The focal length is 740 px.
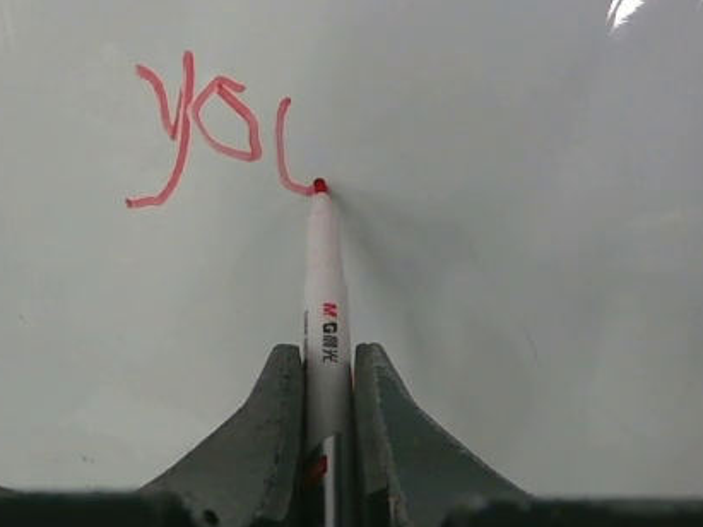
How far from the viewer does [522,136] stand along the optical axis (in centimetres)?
17.0

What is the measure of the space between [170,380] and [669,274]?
14.9 centimetres

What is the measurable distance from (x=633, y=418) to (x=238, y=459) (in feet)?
0.499

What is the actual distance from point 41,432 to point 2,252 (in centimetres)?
7.6

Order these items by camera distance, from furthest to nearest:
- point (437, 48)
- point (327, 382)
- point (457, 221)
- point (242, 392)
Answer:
1. point (242, 392)
2. point (457, 221)
3. point (437, 48)
4. point (327, 382)

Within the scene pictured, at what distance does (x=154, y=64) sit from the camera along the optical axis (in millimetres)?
178

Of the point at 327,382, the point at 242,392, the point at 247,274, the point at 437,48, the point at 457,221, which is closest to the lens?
the point at 327,382

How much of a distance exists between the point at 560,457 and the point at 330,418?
4.96 inches

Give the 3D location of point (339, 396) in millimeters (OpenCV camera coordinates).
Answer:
(-2, 22, 124)

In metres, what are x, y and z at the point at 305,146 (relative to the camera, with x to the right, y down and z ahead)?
(-0.011, -0.029, 0.181)

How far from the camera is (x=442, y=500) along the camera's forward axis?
7.5 centimetres

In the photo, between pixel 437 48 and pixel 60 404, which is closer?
pixel 437 48

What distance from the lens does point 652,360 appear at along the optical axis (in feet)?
0.642

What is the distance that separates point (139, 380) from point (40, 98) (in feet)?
0.309

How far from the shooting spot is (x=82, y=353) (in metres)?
0.235

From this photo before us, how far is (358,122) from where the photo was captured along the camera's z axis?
0.175 metres

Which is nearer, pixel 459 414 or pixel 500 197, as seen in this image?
pixel 500 197

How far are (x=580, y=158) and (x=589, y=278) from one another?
3.3 centimetres

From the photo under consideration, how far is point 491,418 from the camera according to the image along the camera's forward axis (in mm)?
217

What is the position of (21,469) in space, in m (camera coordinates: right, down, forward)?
(-0.124, 0.077, 0.273)

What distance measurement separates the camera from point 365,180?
0.183 m

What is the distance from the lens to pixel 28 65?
18.4 cm

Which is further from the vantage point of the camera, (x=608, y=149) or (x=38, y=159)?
(x=38, y=159)
